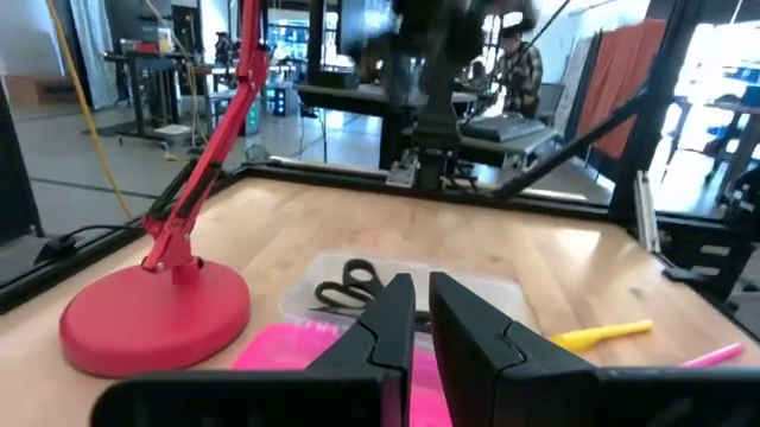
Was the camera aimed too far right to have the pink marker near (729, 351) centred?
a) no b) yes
a) no

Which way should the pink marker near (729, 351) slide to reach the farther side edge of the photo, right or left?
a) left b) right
a) left

